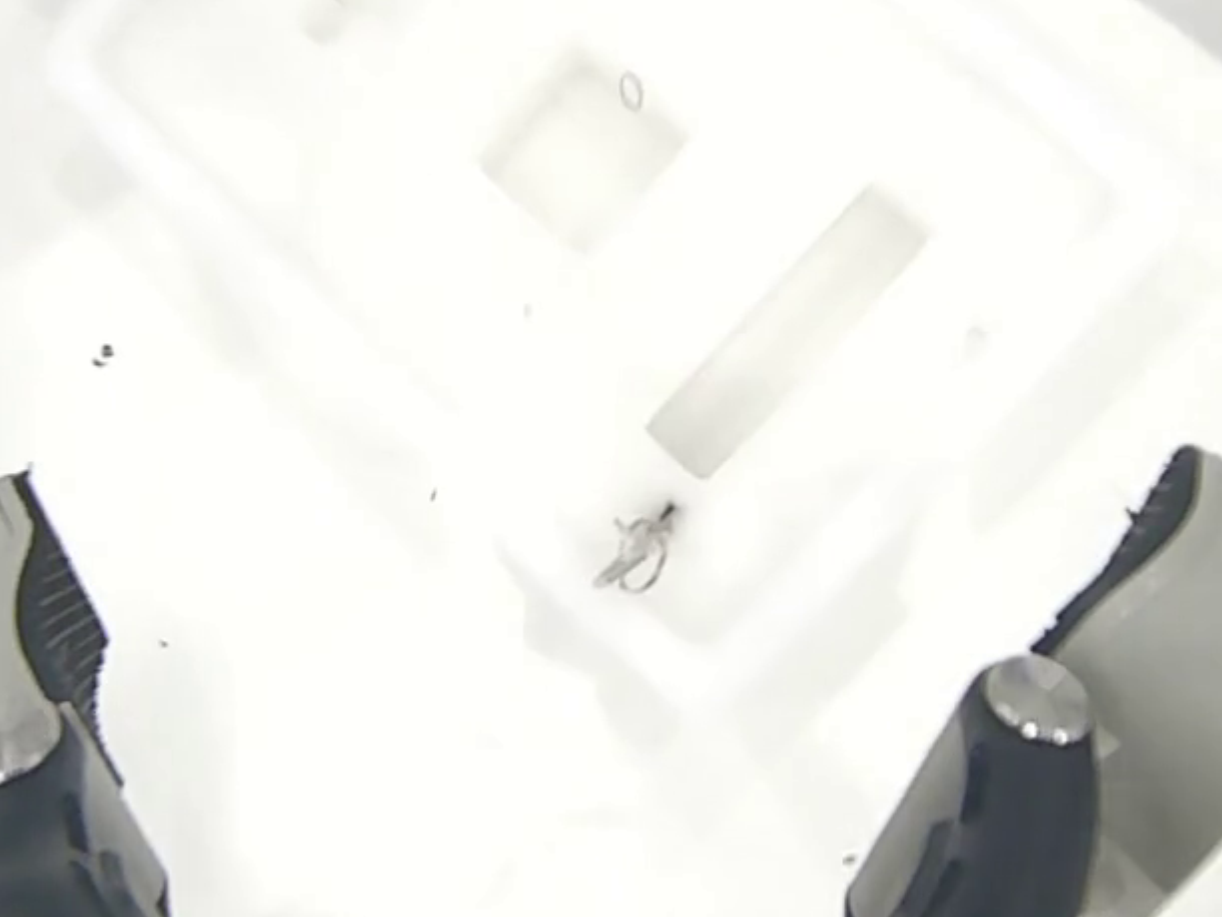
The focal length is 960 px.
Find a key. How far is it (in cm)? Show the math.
Pixel: (635, 552)
Opposite edges: (621, 590), (661, 503)
Span in pixels = √((661 - 621)² + (590 - 503)²) = 96 px
Real span ≈ 2.8 cm
Depth = focal length × real span / span in pixels = 960 × 2.8 / 96 = 28.0 cm
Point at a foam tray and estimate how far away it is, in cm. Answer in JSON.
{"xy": [903, 64], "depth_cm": 27.4}
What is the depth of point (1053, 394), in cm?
28.5
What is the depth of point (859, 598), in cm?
29.5
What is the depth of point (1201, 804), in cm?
7.8
